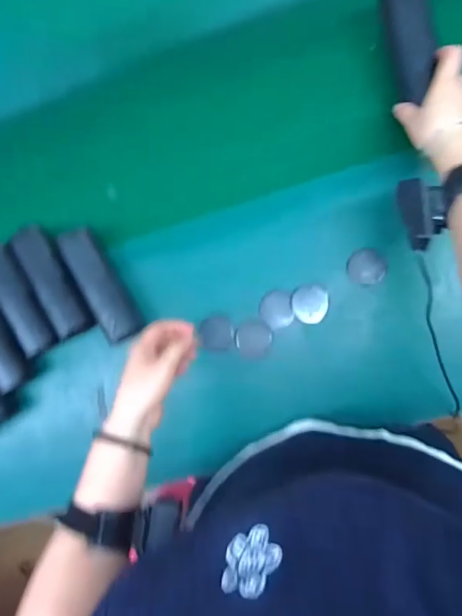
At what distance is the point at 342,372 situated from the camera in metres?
0.60

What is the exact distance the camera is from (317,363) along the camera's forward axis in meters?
0.60

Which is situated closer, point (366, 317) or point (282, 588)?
point (282, 588)

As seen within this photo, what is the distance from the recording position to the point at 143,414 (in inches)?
17.49

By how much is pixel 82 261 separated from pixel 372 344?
407 millimetres

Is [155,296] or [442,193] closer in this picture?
[442,193]

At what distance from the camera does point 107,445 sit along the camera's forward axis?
42.9 centimetres

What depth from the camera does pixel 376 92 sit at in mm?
605

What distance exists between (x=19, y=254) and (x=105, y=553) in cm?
41.4

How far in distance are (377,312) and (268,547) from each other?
1.348ft

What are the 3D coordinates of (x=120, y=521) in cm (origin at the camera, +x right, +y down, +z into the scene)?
(-10.2, 19.7, 41.4)

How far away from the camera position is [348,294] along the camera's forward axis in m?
0.60

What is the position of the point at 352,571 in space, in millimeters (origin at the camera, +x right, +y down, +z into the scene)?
(60, 131, 223)

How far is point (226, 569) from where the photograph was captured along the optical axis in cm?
25.7

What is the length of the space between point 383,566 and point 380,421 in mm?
400

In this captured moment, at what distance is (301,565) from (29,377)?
0.53m

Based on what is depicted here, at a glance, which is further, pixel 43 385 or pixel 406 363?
pixel 43 385

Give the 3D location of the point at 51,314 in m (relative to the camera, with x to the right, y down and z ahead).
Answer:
(-0.242, 0.009, 0.606)

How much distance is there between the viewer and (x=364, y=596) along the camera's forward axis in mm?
210

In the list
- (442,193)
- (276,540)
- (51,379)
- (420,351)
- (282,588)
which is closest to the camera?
(282,588)

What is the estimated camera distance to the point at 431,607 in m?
0.20

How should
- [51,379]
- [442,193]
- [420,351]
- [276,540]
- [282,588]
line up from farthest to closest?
[51,379], [420,351], [442,193], [276,540], [282,588]

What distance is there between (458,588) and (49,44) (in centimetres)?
115.2
